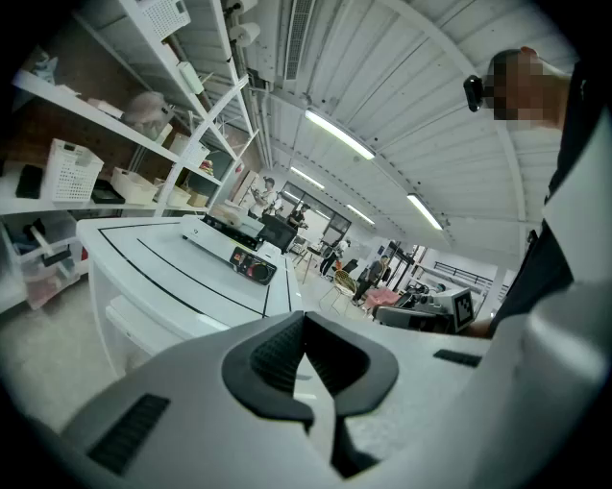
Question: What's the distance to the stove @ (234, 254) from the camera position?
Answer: It's 39.9 centimeters away.

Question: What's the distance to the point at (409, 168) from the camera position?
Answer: It's 206.3 centimeters away.

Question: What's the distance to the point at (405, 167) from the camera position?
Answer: It's 210.4 centimeters away.

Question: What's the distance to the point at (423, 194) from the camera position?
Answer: It's 240.5 centimeters away.

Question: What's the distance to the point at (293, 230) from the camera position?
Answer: It's 182.1 centimeters away.

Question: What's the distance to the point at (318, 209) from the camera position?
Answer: It's 471.5 centimeters away.

